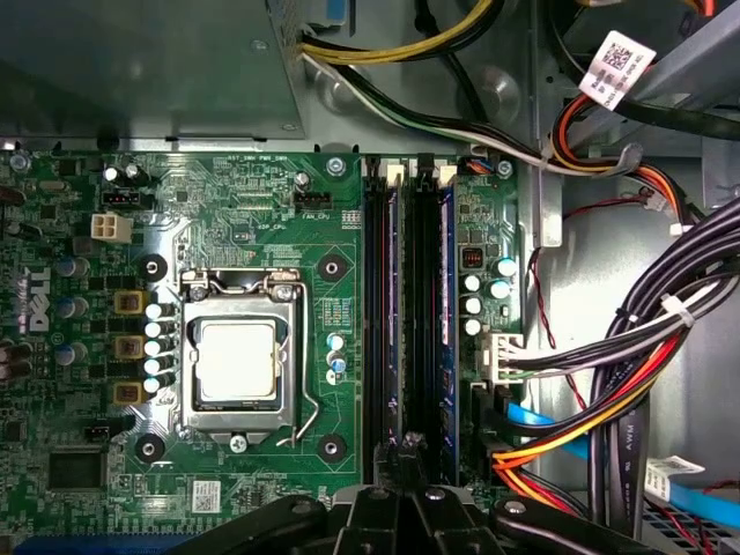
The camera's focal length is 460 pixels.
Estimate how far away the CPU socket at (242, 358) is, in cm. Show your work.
Real span ≈ 6.7 cm
Edge pixels: (242, 432), (244, 269)
Span in the image = √((244 - 242)² + (432 - 269)²) = 163 px
Distance = focal length · real span / span in the image = 460 · 6.7 / 163 = 18.9 cm
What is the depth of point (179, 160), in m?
0.194
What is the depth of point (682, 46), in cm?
11.5
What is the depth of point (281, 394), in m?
0.187
